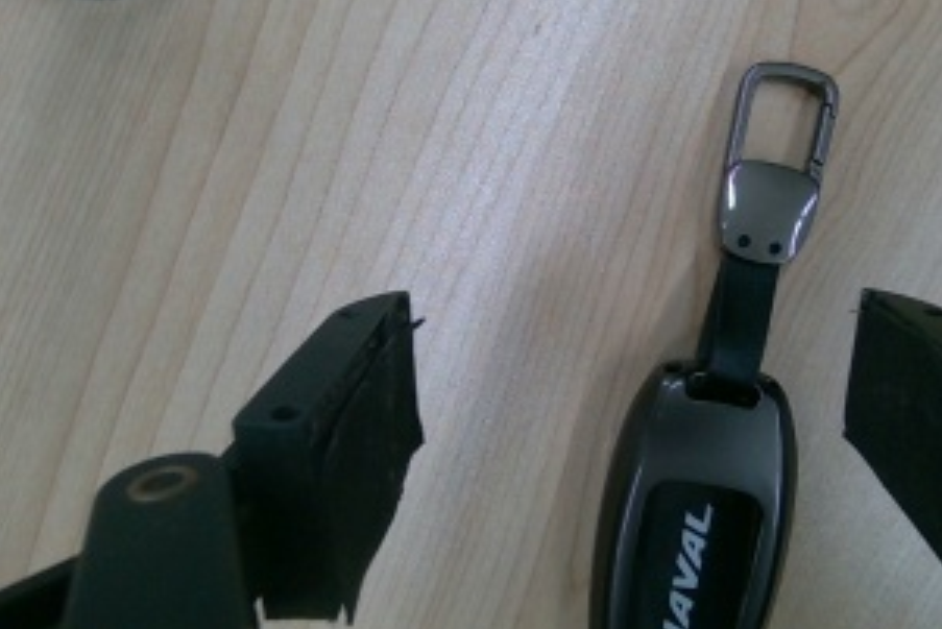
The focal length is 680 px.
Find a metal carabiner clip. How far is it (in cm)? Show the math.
Pixel: (768, 192)
Endpoints: (753, 261), (794, 68)
Size in pixels = √((794 - 753)² + (261 - 68)²) = 197 px
Physical size ≈ 4.2 cm
Depth = focal length · physical size / size in pixels = 680 · 4.2 / 197 = 14.5 cm
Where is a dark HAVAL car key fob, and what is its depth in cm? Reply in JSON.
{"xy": [699, 477], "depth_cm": 14.3}
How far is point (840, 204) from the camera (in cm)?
15.0
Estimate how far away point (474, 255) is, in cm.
15.8
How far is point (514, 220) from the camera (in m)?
0.16
